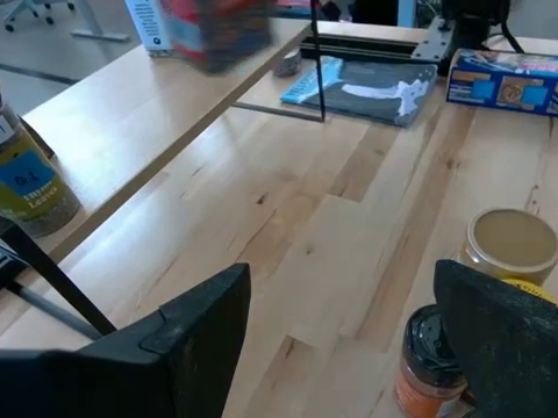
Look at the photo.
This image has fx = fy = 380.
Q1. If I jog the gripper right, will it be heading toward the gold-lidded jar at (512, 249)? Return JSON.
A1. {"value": true}

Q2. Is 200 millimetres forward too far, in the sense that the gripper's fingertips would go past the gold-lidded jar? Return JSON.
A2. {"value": true}

